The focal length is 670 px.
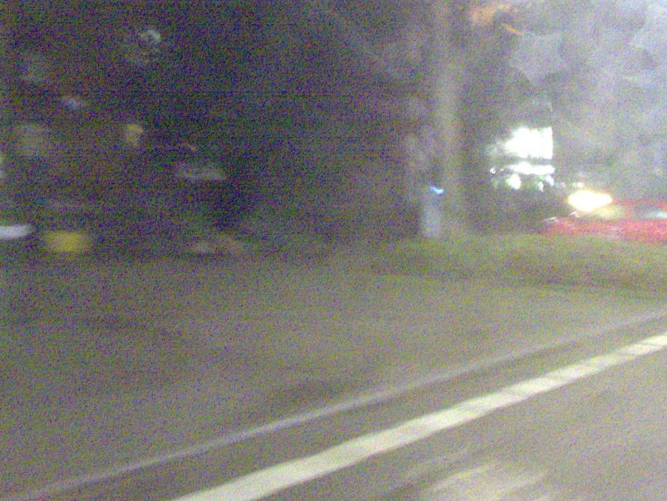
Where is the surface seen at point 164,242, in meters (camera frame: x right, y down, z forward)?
(-4.22, -0.19, 16.45)

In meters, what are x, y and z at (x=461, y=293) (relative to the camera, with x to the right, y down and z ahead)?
(1.89, 0.60, 10.37)

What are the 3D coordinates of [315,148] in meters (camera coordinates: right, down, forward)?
(-0.41, -2.12, 14.47)

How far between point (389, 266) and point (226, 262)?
329 centimetres

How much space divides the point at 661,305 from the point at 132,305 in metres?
7.56

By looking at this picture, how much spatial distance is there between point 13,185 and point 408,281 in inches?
738

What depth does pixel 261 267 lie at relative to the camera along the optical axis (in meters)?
12.6

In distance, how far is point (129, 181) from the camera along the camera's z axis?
69.6ft

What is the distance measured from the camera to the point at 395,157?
24.2m

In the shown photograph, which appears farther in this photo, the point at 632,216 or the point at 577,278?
the point at 632,216

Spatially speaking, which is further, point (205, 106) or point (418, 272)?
point (205, 106)

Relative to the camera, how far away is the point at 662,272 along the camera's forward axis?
1110 cm

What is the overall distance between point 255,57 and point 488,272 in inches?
274

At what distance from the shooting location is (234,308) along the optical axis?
8.70 meters

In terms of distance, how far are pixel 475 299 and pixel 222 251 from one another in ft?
21.6

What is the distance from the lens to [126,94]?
48.7 ft

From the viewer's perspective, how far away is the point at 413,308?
30.0 ft

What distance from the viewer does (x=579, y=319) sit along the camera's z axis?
29.1ft

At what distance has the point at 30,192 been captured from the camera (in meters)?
24.6

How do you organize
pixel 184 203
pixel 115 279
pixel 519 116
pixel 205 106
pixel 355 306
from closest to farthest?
pixel 355 306
pixel 115 279
pixel 205 106
pixel 184 203
pixel 519 116

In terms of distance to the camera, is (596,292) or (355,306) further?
(596,292)

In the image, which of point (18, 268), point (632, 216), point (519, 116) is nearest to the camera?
point (18, 268)

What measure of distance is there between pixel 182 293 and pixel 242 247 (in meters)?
5.18
